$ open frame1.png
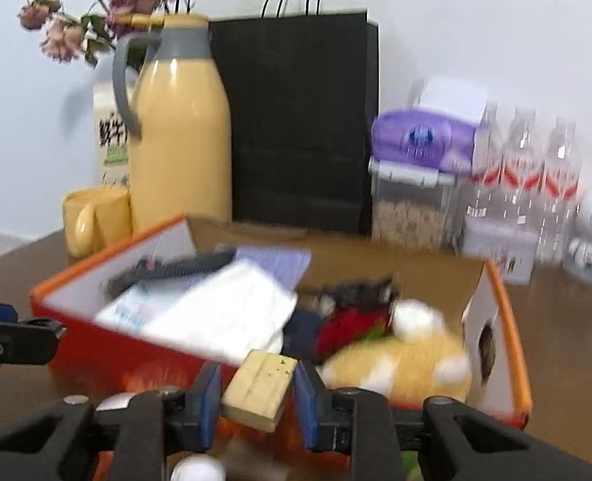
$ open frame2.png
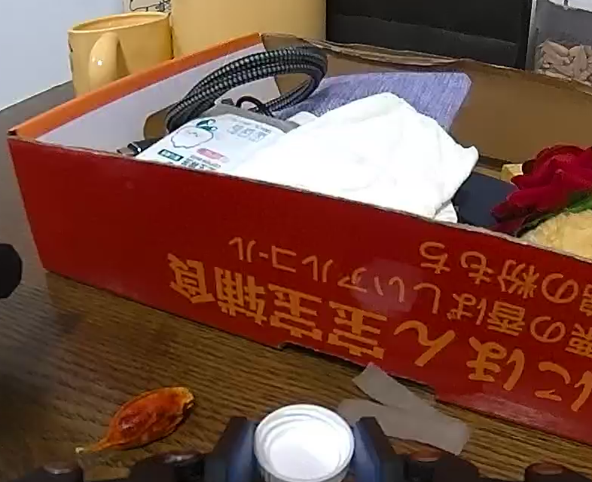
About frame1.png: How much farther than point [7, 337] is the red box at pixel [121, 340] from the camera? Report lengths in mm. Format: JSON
{"estimate_mm": 108}
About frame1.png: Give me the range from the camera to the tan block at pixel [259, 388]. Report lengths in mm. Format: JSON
{"estimate_mm": 138}
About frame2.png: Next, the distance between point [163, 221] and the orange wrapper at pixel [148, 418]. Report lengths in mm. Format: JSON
{"estimate_mm": 69}
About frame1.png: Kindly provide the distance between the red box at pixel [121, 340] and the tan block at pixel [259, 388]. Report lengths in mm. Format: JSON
{"estimate_mm": 135}
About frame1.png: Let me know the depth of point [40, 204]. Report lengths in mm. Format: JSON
{"estimate_mm": 958}
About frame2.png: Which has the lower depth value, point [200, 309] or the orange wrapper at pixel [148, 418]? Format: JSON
{"estimate": "orange wrapper at pixel [148, 418]"}
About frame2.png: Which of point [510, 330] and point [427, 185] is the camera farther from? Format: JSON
{"estimate": "point [427, 185]"}
